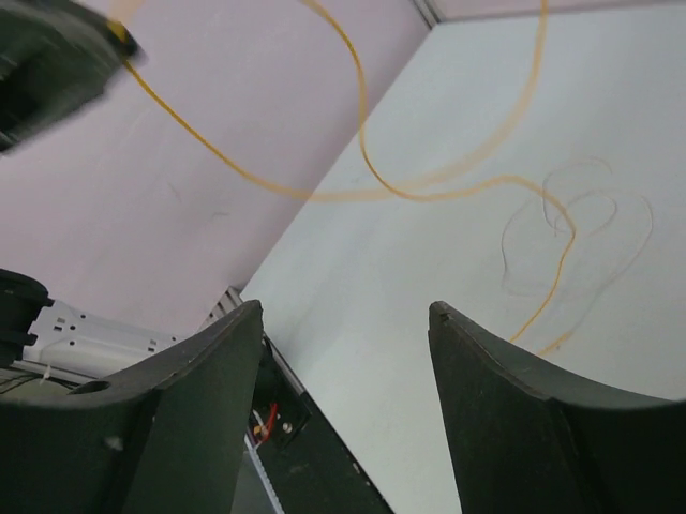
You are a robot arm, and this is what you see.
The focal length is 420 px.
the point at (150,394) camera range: 0.07 meters
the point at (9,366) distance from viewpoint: 0.46 meters
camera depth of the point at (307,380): 0.63 meters
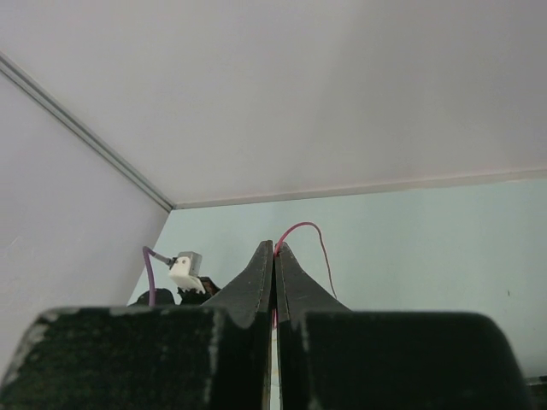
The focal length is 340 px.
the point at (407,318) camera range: 0.03 meters
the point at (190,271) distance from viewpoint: 0.57 meters
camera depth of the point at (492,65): 0.51 meters
